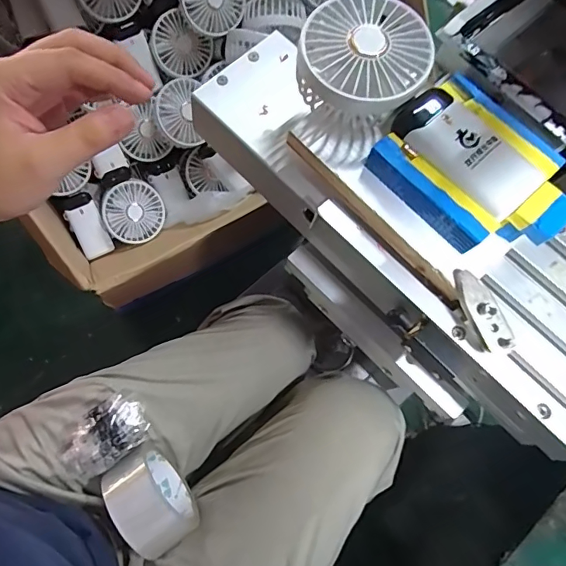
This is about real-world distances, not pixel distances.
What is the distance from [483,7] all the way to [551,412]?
0.926ft

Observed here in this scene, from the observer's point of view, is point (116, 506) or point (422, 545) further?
point (422, 545)

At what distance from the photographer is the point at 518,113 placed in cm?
34.4

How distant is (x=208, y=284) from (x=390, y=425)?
0.752 m

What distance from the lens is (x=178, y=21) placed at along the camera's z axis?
2.086 feet

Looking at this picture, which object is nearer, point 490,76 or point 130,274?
point 490,76

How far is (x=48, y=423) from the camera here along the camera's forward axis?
1.494 ft

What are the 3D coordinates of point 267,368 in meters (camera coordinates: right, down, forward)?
(-0.021, 0.096, 0.513)

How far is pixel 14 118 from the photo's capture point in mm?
259

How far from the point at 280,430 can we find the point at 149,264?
0.277 m

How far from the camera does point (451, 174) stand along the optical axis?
310mm

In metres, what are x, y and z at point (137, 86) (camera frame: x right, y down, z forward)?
(-0.093, -0.124, 0.283)

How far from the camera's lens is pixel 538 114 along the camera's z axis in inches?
13.10

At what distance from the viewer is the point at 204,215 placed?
0.653m

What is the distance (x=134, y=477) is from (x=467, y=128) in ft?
1.300

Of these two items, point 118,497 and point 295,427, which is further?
point 295,427

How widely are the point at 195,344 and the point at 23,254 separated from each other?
0.786 meters

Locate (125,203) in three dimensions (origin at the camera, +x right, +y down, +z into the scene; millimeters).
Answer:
(-235, -116, 654)

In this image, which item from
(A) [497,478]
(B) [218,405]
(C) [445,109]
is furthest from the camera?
(A) [497,478]

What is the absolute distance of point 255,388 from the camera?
51.4 centimetres

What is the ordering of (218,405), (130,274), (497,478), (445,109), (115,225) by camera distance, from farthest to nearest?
(497,478) > (115,225) > (130,274) > (218,405) > (445,109)

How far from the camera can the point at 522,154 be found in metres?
0.318

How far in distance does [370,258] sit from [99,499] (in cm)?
36.0
